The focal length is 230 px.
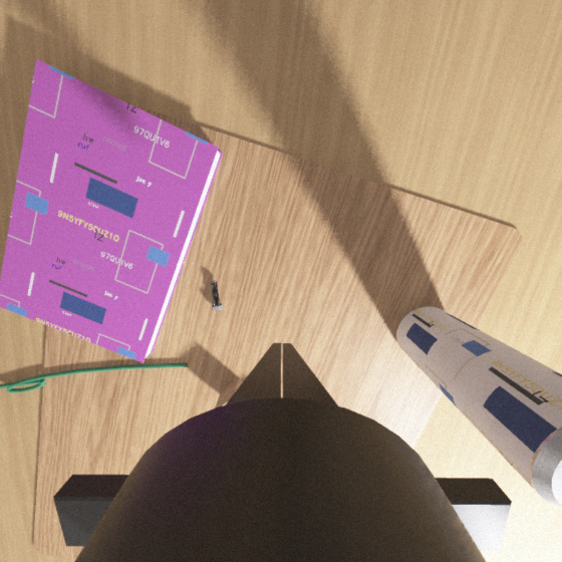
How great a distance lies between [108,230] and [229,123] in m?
0.133

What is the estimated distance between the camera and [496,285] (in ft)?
0.701

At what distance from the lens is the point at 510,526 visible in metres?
0.287

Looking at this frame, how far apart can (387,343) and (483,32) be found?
25.7 cm

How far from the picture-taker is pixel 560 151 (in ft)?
0.620

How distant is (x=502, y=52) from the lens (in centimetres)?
17.4

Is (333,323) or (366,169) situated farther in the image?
(333,323)

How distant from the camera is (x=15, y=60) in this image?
18.1 cm

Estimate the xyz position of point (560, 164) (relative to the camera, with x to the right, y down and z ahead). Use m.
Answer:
(0.232, -0.097, 0.191)

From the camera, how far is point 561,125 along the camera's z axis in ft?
0.606

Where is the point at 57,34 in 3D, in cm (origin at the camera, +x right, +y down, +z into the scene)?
(-17.1, -18.8, 17.6)

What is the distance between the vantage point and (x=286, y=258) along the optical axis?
211 millimetres

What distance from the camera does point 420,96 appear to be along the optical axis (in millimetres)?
182

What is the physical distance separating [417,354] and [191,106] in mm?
271

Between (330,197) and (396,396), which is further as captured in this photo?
(396,396)

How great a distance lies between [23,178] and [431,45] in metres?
0.333
